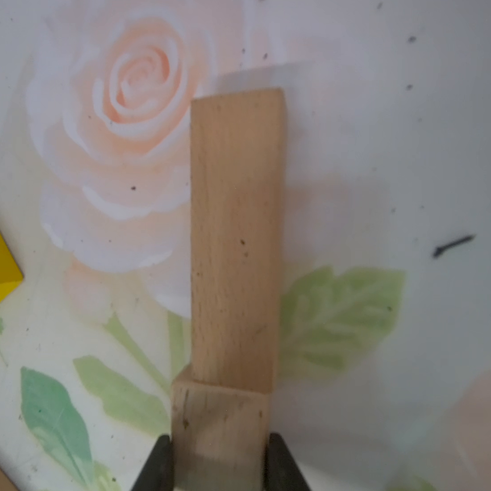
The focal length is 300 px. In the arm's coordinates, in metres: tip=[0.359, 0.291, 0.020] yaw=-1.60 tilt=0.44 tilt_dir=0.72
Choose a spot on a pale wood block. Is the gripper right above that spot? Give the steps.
Pale wood block: at (219, 430)
Spot straight below the gripper: (220, 445)
Gap right in the picture ≈ 0.002 m
Gap up in the picture ≈ 0.010 m
Picture right, in the arm's axes = (cos(yaw), sin(yaw)) = (cos(-1.60), sin(-1.60)) = (-0.029, -1.000)
Picture up, in the arm's axes = (-sin(yaw), cos(yaw)) = (1.000, -0.029)
Move = gap right × picture right + gap up × picture up = 0.002 × (-0.029, -1.000) + 0.010 × (1.000, -0.029) = (0.010, -0.002) m
New position = tip + move = (0.359, 0.291) + (0.010, -0.002) = (0.369, 0.289) m
Distance to move = √(0.010² + (-0.002)²) = 0.010 m
Lined up (within 0.02 m)? 0.010 < 0.02, so yes
